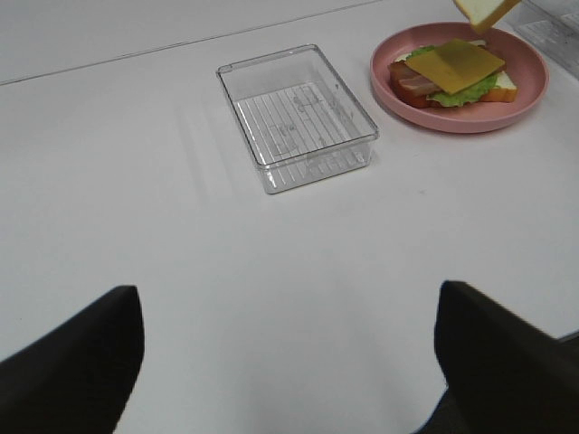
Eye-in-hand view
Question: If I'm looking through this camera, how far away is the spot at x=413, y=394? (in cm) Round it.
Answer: 34 cm.

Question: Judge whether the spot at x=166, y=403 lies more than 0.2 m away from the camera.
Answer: Yes.

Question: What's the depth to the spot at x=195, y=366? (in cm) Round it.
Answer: 36 cm.

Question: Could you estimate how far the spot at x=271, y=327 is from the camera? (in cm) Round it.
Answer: 38 cm.

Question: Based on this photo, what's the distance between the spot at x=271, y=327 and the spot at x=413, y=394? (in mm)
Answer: 121 mm.

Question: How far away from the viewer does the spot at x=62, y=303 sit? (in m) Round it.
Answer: 0.40 m.

